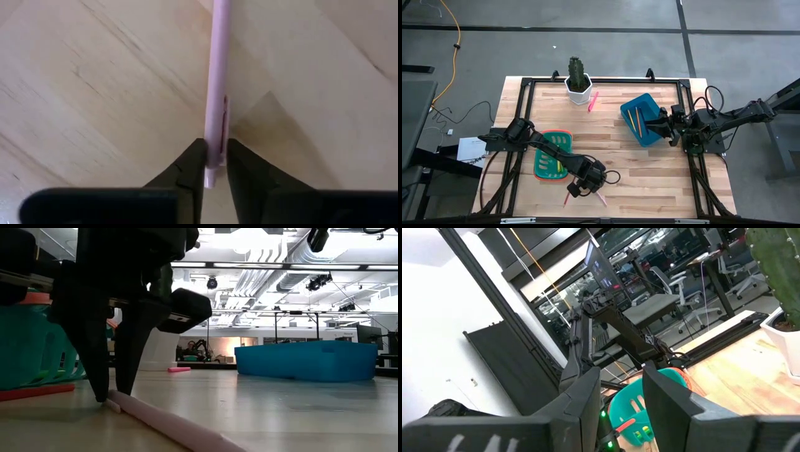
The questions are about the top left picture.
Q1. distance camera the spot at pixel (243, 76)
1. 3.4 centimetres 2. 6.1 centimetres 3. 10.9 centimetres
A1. 3

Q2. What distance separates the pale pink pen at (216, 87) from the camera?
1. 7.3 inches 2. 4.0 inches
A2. 2

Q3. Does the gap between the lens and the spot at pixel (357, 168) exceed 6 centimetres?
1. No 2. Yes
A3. 2

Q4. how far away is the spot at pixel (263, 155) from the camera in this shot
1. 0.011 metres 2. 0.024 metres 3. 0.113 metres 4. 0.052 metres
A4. 3

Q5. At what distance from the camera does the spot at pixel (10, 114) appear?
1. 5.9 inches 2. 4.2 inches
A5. 2

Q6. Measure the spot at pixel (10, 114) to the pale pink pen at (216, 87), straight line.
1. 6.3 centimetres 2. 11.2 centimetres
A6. 2

